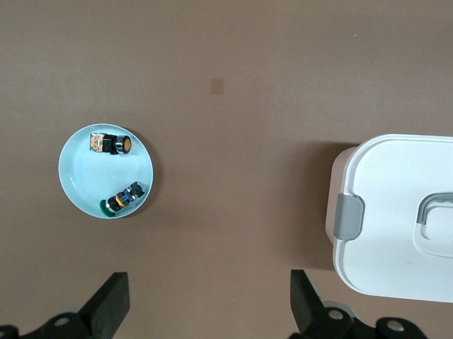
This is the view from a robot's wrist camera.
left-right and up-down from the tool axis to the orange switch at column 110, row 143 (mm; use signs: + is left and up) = [207, 85]
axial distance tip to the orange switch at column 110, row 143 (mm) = 347
